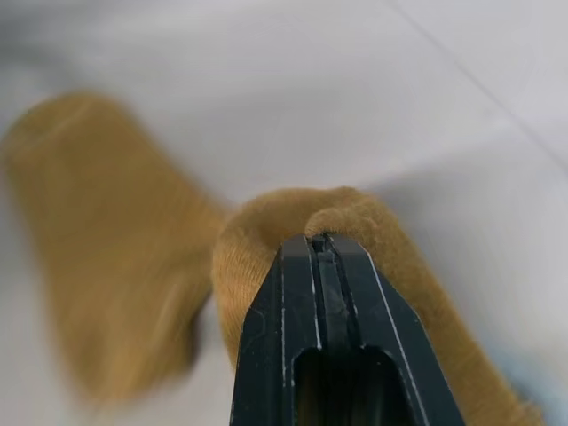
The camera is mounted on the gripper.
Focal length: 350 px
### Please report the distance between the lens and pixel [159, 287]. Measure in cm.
15.0 centimetres

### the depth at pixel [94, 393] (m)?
0.134 metres

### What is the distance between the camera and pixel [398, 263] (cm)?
10.4 centimetres

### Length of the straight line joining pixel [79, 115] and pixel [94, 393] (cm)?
14.6 centimetres

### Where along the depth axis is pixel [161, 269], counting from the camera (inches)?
6.1 inches

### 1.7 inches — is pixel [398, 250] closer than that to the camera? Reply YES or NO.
NO

